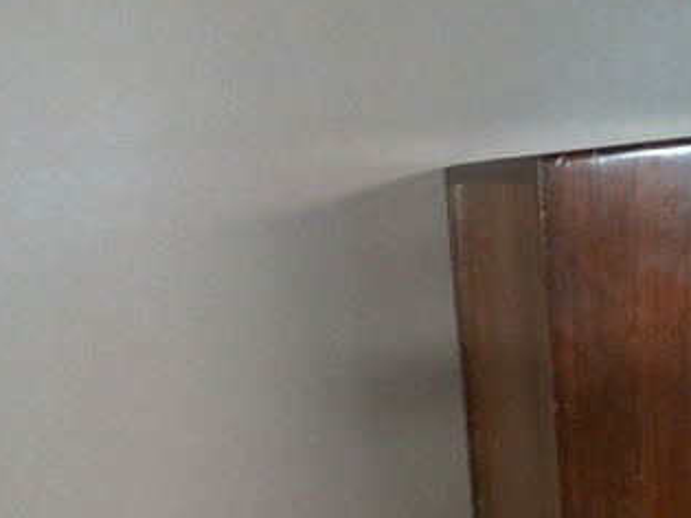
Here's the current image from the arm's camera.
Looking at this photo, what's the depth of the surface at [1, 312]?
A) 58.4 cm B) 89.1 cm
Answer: A) 58.4 cm
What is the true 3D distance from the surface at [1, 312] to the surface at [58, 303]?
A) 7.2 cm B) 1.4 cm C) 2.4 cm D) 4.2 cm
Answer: D) 4.2 cm
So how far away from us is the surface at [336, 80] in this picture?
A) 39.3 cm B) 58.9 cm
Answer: B) 58.9 cm
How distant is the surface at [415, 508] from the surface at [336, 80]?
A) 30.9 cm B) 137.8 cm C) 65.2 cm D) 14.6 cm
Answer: A) 30.9 cm
